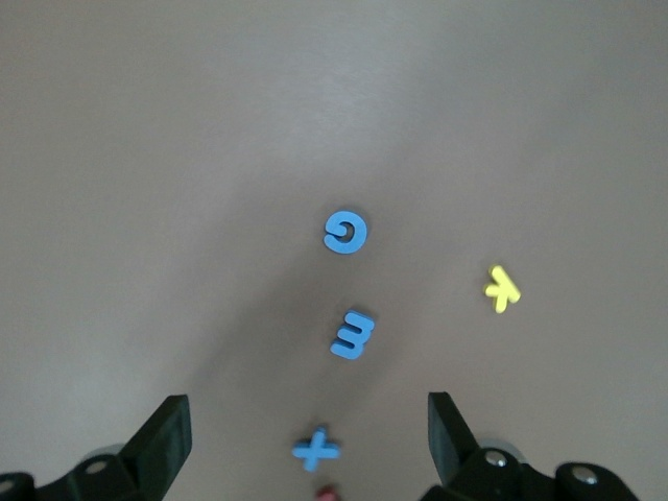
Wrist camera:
Is the small blue letter at column 335, row 227 located on the left relative to the gripper in this image? Return a boolean.

False

What vertical jog, in the gripper frame, puts the fingertips in line with the small blue letter at column 335, row 227? I need it in cm.

Up 6 centimeters

